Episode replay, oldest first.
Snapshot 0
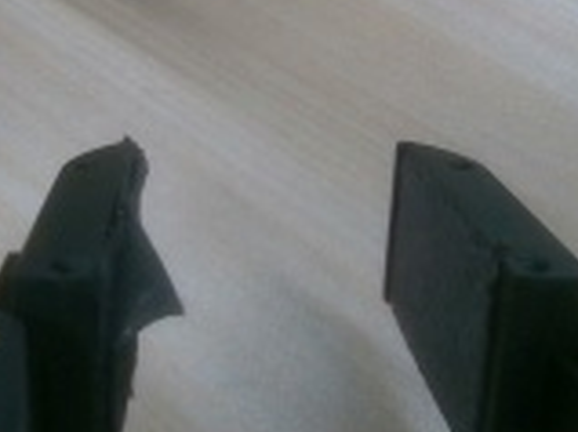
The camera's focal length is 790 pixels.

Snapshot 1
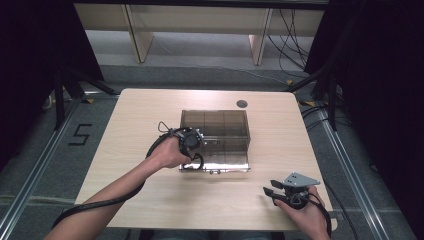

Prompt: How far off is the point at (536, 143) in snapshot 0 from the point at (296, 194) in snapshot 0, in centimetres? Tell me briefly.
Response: Close to 4.6cm.

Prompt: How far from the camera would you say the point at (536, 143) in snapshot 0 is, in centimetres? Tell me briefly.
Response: 15.2cm, roughly.

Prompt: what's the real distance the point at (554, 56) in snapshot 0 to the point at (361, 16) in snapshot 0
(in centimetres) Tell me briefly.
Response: Around 3.9cm.

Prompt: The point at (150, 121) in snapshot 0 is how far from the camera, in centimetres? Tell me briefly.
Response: Estimated at 14.9cm.

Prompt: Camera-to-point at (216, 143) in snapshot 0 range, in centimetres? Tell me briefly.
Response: 14.7cm.

